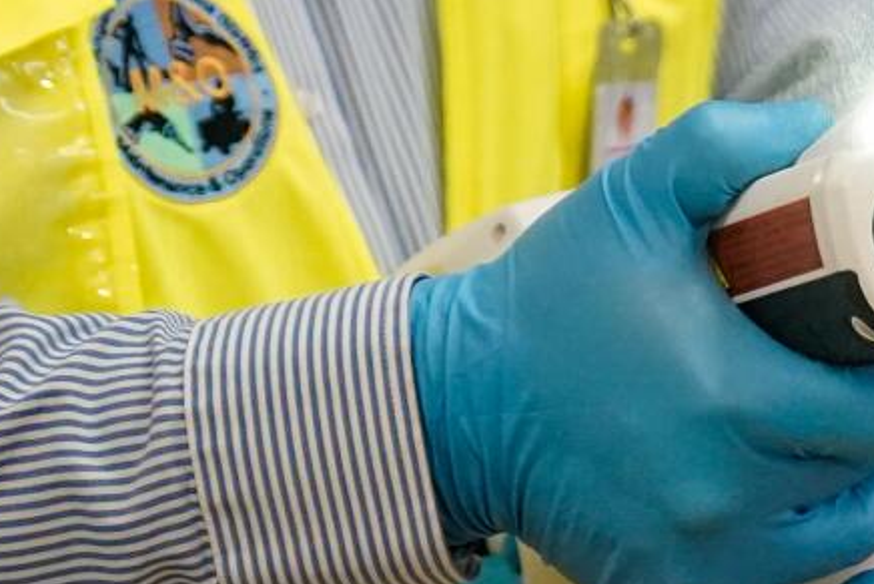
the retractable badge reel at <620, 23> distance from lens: 124.3cm
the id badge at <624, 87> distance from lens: 124.1cm
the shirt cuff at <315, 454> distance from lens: 104.0cm
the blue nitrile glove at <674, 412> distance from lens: 102.2cm
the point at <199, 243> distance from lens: 113.8cm
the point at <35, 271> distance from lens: 111.3cm
